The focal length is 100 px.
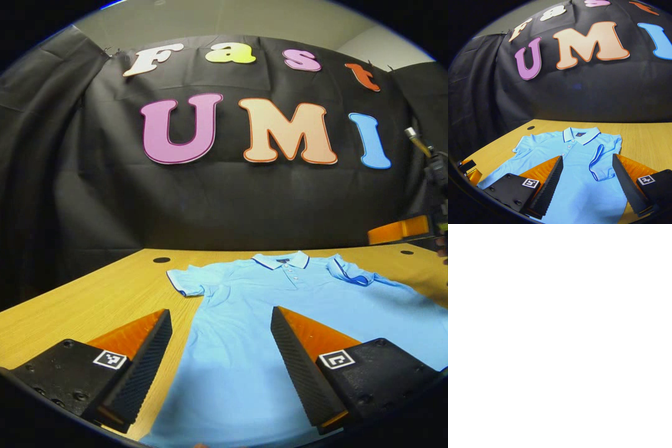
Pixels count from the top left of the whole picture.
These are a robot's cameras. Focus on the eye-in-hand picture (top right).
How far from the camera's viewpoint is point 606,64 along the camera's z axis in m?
0.354

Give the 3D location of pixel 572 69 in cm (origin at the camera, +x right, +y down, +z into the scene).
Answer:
(5.1, -23.4, 44.6)

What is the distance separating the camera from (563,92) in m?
0.527

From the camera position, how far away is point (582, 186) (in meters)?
0.173

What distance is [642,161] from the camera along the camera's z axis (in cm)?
16.9

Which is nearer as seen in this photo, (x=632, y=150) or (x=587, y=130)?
(x=632, y=150)

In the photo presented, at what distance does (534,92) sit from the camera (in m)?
0.627

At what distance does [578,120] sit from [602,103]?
18.3 centimetres

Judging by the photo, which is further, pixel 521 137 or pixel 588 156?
pixel 521 137

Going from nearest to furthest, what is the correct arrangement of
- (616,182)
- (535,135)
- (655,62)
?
(616,182) < (655,62) < (535,135)

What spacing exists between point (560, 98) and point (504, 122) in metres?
0.702

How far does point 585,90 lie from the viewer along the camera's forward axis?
1.510 feet

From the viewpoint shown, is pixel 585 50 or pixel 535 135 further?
pixel 535 135

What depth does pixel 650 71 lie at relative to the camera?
251 millimetres

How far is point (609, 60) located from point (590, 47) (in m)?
0.118

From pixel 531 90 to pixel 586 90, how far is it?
0.369m

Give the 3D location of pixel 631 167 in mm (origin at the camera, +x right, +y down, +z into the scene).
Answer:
(78, 75, 76)

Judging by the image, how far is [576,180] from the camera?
0.639 ft

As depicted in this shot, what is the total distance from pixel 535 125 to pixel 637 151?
59.6cm

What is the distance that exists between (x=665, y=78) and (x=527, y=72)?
75.3 centimetres

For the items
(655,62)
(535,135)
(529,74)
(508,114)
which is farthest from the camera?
(508,114)

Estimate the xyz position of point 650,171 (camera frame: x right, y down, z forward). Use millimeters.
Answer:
(89, 75, 54)

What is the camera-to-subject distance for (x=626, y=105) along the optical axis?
0.376 metres
